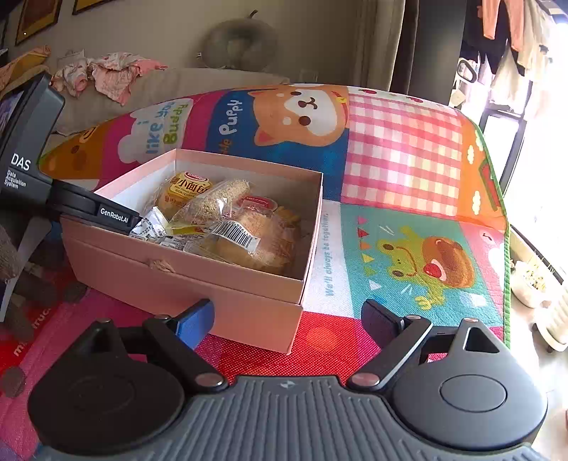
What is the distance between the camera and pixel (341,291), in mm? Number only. 242
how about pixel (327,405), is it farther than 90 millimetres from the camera No
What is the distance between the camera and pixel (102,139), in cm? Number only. 35.6
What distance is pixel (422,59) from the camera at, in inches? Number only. 26.9
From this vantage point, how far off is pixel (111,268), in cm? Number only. 16.2
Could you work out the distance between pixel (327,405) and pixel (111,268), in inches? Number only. 7.1
